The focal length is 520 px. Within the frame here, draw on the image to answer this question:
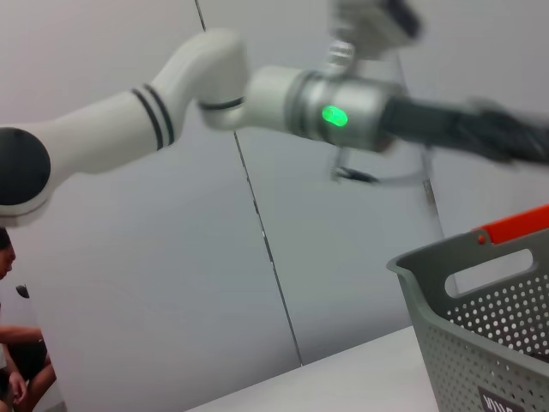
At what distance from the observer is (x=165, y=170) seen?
86.9 cm

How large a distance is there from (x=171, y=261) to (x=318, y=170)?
0.963 ft

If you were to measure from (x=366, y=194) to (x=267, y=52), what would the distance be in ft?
0.955

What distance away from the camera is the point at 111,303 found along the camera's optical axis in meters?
0.883

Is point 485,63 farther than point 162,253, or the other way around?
point 162,253

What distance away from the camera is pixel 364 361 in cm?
78.0

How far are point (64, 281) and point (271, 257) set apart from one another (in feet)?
1.141

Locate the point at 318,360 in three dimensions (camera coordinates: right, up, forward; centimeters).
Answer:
(6.7, -26.7, 91.1)

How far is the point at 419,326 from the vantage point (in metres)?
0.485

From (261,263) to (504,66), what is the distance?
478 millimetres

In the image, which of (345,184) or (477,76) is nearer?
(477,76)

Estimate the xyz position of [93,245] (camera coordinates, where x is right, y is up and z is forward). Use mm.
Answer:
(-311, -64, 873)

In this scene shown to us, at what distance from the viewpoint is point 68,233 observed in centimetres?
86.9

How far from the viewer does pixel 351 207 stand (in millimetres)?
894

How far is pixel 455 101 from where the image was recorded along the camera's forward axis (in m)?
0.792

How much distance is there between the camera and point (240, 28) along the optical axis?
2.820ft
